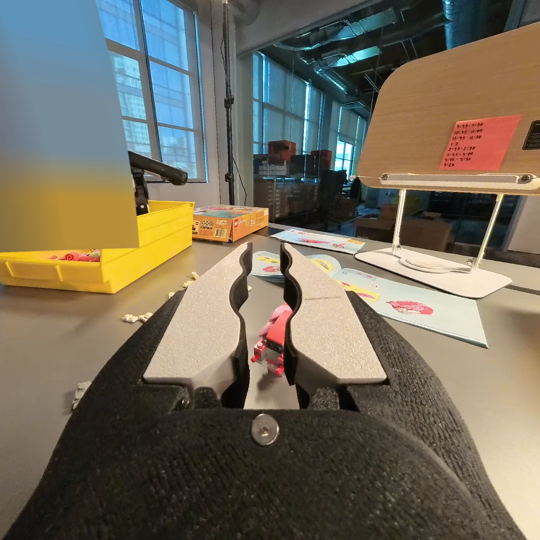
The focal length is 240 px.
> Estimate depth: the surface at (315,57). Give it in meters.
It's roughly 3.794 meters from the lens.
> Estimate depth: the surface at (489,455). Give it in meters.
It's roughly 0.153 meters from the lens.
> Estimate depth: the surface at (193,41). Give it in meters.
It's roughly 3.034 meters from the lens.
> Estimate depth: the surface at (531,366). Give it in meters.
It's roughly 0.226 meters from the lens.
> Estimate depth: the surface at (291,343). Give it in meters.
It's roughly 0.075 meters from the lens.
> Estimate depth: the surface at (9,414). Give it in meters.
It's roughly 0.167 meters from the lens.
